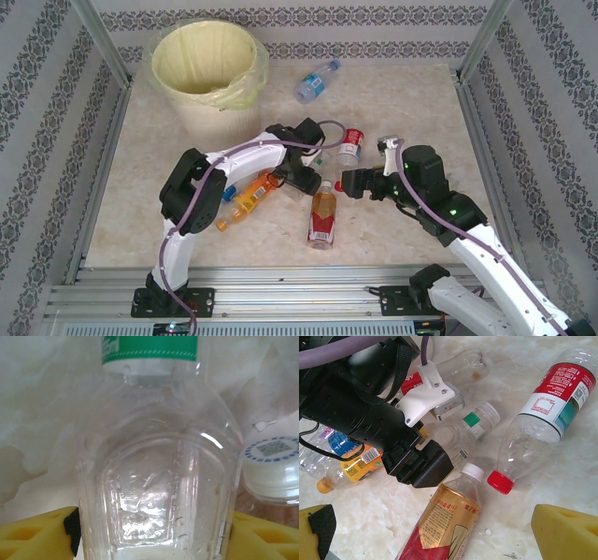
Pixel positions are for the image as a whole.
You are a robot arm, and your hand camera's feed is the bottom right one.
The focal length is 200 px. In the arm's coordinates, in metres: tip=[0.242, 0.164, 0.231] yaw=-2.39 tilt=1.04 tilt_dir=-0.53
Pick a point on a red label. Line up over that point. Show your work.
Red label: pixel (546, 410)
Where the gripper would land: (504, 540)
Offset right in the image ≈ 0.084 m
Offset up in the image ≈ 0.139 m
Image right, in the arm's axes = (cos(yaw), sin(yaw)) = (cos(-2.39), sin(-2.39)) = (-0.731, -0.683)
Image up, in the arm's axes = (-sin(yaw), cos(yaw)) = (0.683, -0.731)
Move = offset right × image right + offset up × image up = 0.084 × (-0.731, -0.683) + 0.139 × (0.683, -0.731) = (0.034, -0.159) m
Goal = tip + move = (0.242, 0.164) + (0.034, -0.159) = (0.276, 0.005) m
Distance to move = √(0.034² + (-0.159)²) = 0.163 m
Lined up before the move (within 0.02 m)? 0.163 ≥ 0.02, so no
